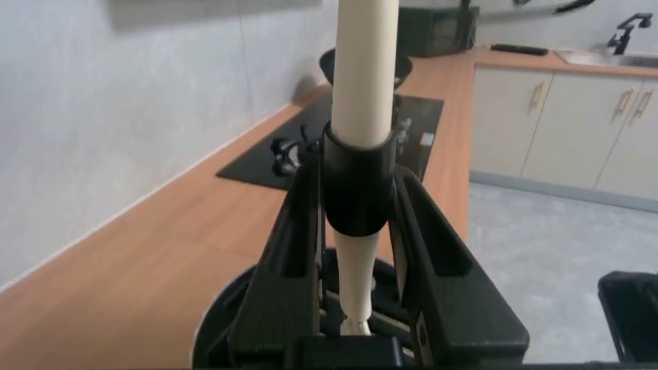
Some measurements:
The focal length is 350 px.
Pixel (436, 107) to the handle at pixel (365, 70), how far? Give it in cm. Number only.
105.2
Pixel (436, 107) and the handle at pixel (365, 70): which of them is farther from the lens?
pixel (436, 107)
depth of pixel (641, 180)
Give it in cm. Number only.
162.4
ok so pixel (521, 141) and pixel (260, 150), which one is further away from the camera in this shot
pixel (521, 141)
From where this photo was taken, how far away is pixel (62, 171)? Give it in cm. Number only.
50.2
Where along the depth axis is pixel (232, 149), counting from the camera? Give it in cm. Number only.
81.6
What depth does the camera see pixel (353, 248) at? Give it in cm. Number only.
11.8
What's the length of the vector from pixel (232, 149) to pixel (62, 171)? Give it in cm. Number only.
36.1
